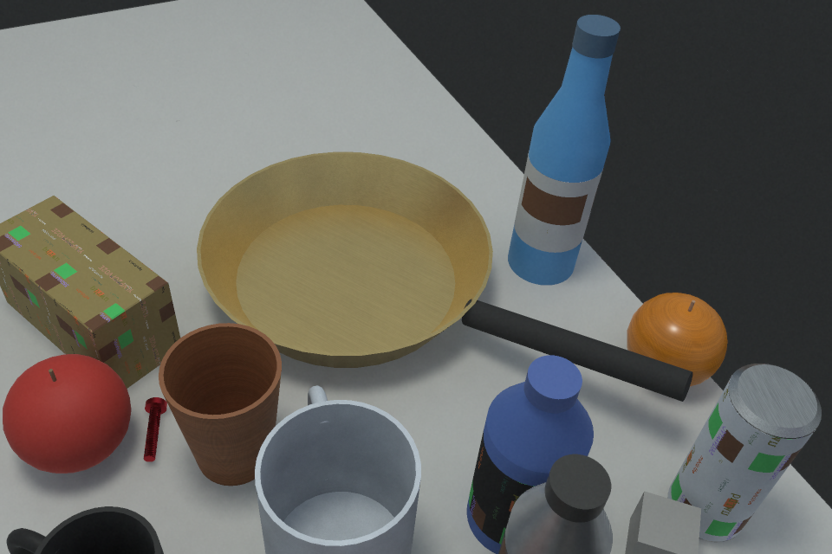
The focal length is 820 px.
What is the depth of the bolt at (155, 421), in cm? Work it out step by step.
True span ≈ 4.5 cm
Edges: (155, 460), (156, 397)
Span in pixels = √((156 − 155)² + (460 − 397)²) = 63 px
Depth = focal length × true span / span in pixels = 820 × 4.5 / 63 = 58.6 cm
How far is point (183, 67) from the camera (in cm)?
91.4
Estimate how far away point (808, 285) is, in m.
1.608
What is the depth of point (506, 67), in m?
2.098
